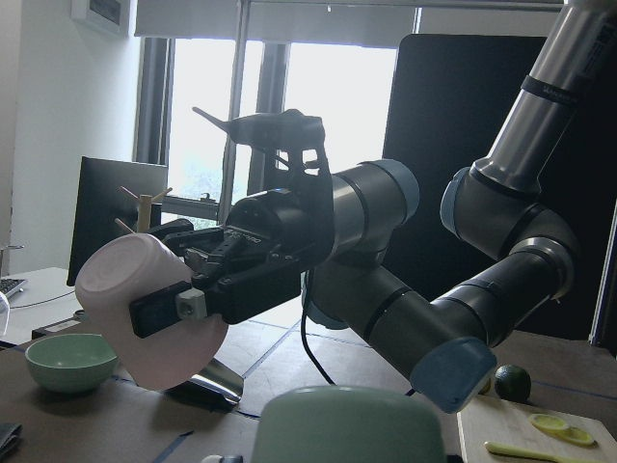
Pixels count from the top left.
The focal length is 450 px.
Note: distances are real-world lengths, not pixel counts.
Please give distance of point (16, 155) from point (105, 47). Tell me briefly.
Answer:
Around 2.9 ft.
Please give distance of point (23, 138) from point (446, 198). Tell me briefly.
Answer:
Around 7.3 ft.
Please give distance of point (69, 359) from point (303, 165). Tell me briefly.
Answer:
Around 1.9 ft.
